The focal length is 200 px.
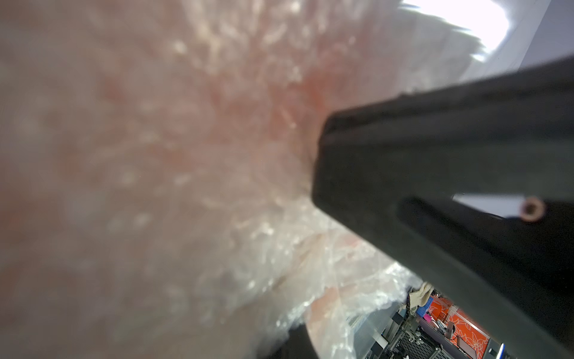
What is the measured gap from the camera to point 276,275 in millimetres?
71

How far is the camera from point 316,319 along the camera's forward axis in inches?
3.73

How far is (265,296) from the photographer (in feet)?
0.243

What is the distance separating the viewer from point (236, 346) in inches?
2.52
